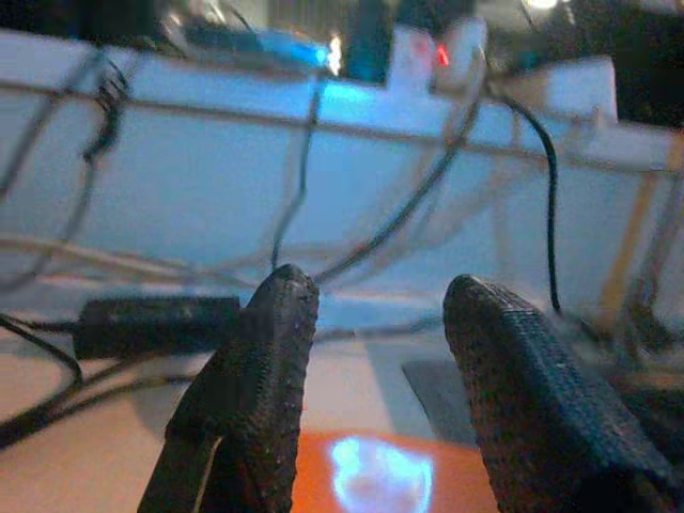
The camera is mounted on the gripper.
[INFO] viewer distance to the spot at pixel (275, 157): 38.7 cm
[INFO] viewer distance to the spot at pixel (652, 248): 43.9 cm
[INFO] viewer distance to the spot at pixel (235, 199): 39.4 cm
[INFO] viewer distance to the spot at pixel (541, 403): 6.1 cm
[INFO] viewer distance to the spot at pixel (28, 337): 34.0 cm
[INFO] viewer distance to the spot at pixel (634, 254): 47.9 cm
